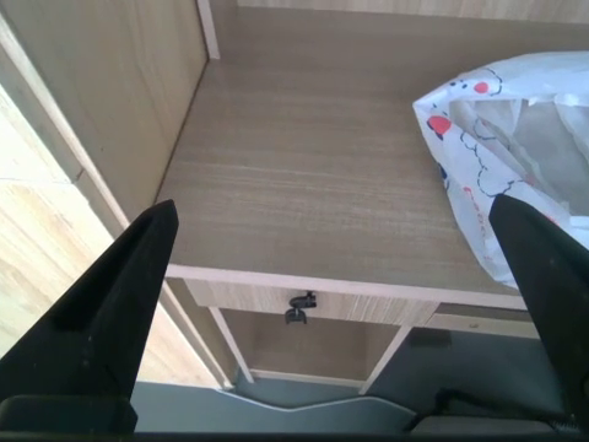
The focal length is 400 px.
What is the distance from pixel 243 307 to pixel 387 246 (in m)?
0.201

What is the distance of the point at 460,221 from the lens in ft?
1.296

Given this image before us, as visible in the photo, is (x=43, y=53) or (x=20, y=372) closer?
(x=20, y=372)

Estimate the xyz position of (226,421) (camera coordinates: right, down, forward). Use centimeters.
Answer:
(-16.0, 47.3, 93.1)

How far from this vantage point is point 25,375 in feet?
0.233

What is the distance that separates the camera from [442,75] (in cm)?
54.9

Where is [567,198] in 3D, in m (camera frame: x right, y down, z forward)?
(0.294, -0.024, 0.430)

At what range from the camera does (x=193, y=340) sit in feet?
2.098

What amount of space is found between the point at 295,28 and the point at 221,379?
71.1cm

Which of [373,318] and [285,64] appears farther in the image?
[285,64]

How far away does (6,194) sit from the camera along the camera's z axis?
1.049ft

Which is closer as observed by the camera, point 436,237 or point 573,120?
point 436,237

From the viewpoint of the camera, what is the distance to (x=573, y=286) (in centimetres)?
9.0

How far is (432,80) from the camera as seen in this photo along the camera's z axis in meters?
0.542

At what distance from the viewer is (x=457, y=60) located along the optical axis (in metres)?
0.566

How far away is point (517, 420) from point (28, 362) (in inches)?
43.74

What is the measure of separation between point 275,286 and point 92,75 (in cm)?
23.8

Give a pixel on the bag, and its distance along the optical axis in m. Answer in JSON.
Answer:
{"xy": [566, 146], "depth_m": 0.469}
